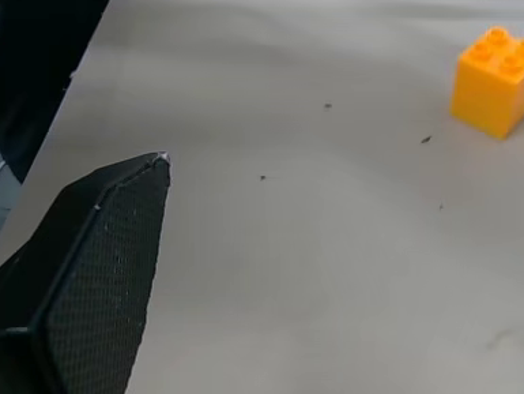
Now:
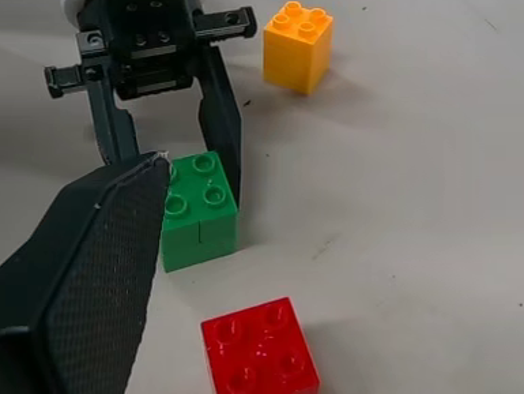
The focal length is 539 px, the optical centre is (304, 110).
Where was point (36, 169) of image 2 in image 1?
[196, 176]
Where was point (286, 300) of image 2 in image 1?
out of view
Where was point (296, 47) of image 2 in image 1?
[494, 83]
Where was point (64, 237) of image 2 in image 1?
on the gripper
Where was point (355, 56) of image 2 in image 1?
out of view
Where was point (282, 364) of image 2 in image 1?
out of view
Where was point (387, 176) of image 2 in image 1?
out of view
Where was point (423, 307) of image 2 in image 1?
out of view
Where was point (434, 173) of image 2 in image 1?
out of view
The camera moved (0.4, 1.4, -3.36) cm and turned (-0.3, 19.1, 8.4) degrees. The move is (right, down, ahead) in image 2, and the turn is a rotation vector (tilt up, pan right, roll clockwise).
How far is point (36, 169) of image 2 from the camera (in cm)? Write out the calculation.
In image 1: (196, 176)
Lens distortion: small
Without the rotation = (196, 176) rotated by (0.3, -19.1, -8.4) degrees = (1, 213)
Parallax in y = 213 - 169 = 44 px
Pixels from centre = 213 - 110 = 103 px
Depth = (focal length * move down - pixels from centre * move ahead) / parallax = (539 * 1.4 - 103 * (-3.36)) / 44 = (754.6 - (-346.08)) / 44 = 1100.68 / 44 = 25.0 cm
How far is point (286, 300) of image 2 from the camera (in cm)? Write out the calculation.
In image 1: out of view, so can't triangulate
Estimated depth ~ 17.5 cm
